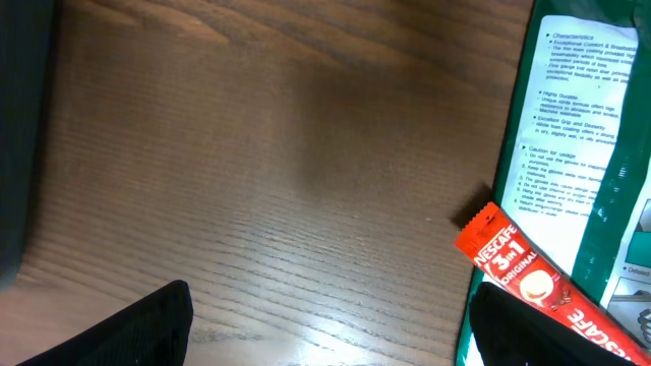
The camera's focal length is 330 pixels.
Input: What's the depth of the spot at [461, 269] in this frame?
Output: 21 cm
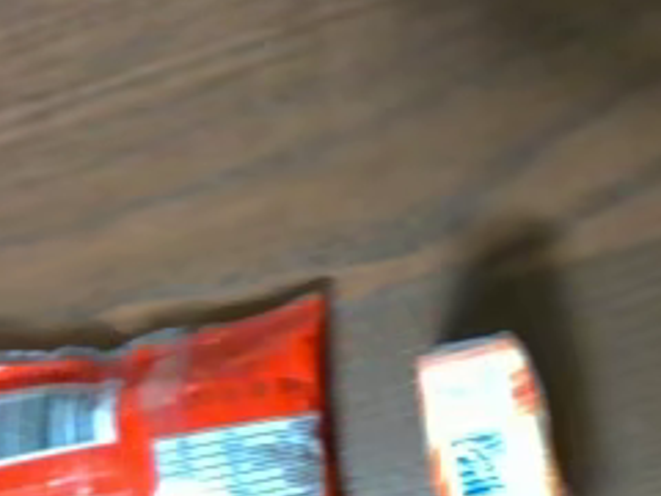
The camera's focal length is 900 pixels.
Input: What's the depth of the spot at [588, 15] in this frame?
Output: 25 cm
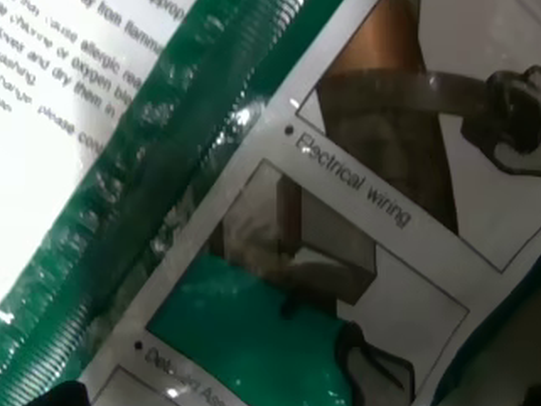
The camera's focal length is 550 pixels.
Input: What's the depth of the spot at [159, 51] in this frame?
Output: 10 cm
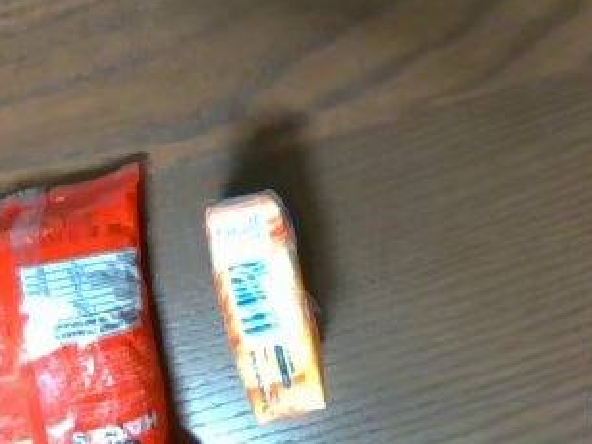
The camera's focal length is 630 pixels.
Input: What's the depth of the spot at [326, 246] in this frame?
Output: 26 cm
